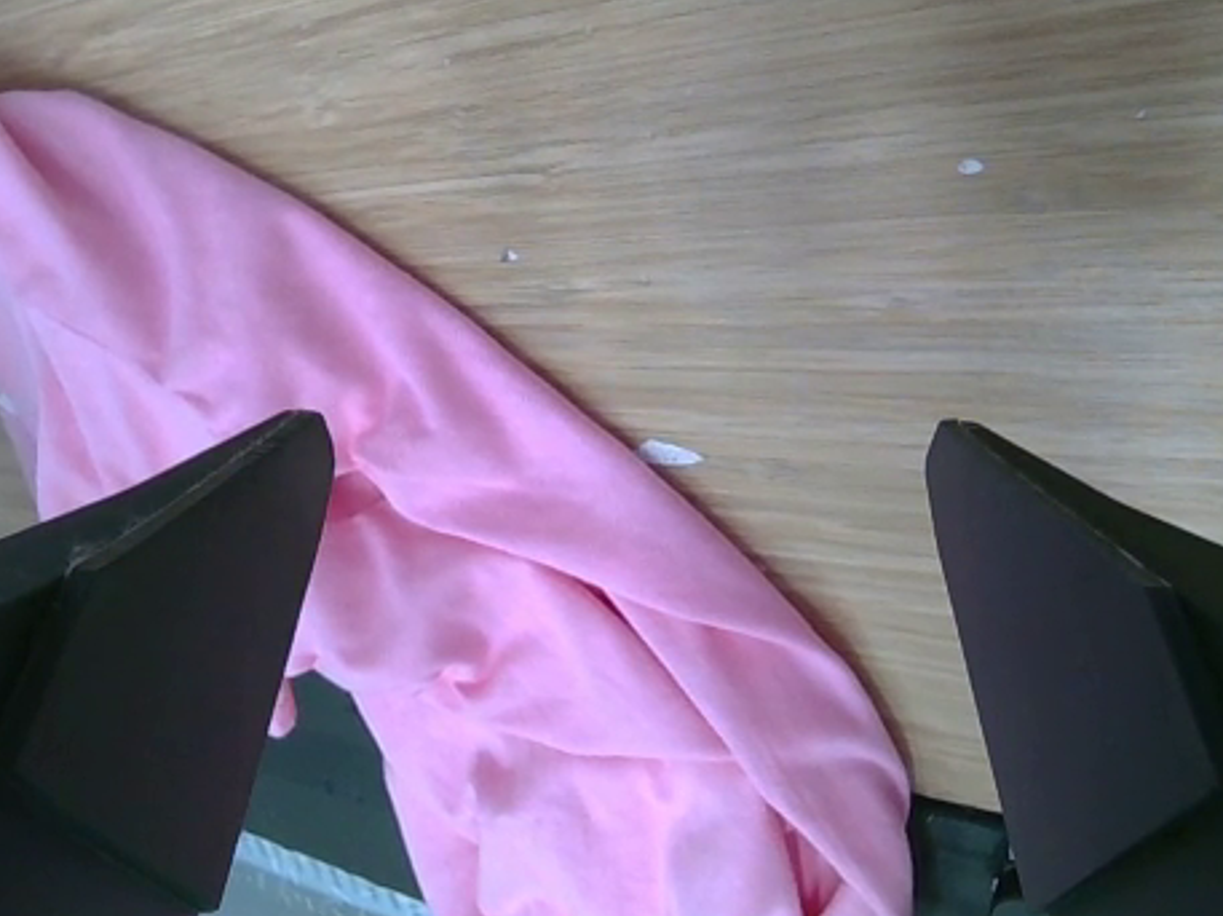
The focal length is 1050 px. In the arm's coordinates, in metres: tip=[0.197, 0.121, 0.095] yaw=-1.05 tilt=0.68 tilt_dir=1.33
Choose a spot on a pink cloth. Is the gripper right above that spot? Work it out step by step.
Pink cloth: at (632, 756)
Going straight down, the gripper lands at: (832, 251)
Offset right in the picture ≈ -0.041 m
Offset up in the picture ≈ -0.153 m
Picture right, in the arm's axes = (cos(yaw), sin(yaw)) = (cos(-1.05), sin(-1.05)) = (0.498, -0.867)
Picture up, in the arm's axes = (-sin(yaw), cos(yaw)) = (0.867, 0.498)
Move = offset right · picture right + offset up · picture up = -0.041 · (0.498, -0.867) + (-0.153) · (0.867, 0.498) = (-0.153, -0.041) m
New position = tip + move = (0.197, 0.121) + (-0.153, -0.041) = (0.044, 0.080) m
Length of the move = √((-0.153)² + (-0.041)²) = 0.158 m
Lined up (within 0.02 m)? 0.158 ≥ 0.02, so no
